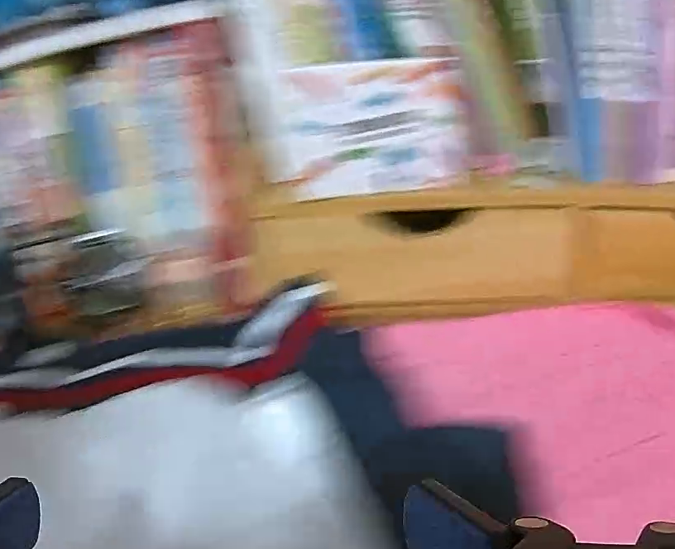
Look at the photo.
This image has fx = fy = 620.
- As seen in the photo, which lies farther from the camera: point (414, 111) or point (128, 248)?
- point (128, 248)
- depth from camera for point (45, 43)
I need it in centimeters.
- 41.7 centimeters
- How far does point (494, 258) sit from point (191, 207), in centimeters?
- 23.0 centimeters
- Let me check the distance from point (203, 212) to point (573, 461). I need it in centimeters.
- 32.0 centimeters
